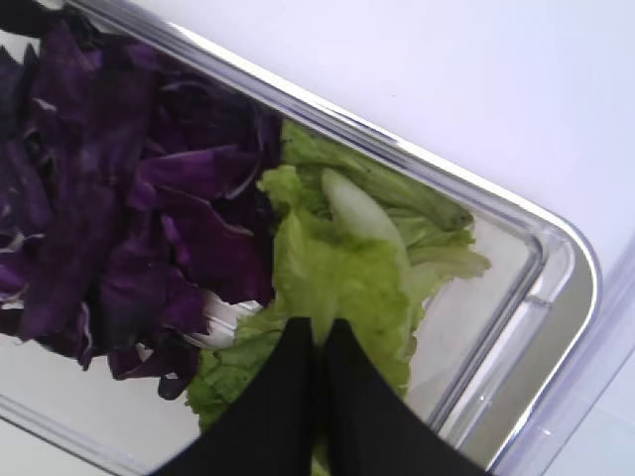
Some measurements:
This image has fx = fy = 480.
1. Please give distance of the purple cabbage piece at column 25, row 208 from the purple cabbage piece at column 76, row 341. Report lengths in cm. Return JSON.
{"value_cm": 5.4}
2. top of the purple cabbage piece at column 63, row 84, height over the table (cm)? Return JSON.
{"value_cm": 3.5}
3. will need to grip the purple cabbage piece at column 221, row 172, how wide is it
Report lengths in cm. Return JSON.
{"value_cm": 1.5}
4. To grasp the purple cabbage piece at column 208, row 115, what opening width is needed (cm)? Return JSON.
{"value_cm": 2.0}
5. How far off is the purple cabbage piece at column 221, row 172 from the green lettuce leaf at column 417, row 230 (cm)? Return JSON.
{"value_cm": 6.8}
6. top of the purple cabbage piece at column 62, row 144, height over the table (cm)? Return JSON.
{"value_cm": 3.2}
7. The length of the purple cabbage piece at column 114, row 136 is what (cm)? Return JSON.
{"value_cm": 3.8}
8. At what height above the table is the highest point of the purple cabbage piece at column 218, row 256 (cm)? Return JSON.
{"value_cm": 3.3}
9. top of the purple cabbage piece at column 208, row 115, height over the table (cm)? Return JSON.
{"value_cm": 3.5}
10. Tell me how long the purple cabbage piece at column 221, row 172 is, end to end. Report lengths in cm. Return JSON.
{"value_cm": 3.7}
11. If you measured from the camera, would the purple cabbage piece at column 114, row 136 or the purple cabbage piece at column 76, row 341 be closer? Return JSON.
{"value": "purple cabbage piece at column 114, row 136"}
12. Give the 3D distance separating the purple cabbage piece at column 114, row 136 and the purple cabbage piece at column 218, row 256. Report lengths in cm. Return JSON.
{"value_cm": 5.1}
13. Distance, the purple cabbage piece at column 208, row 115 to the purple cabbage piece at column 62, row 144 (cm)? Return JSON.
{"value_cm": 5.1}
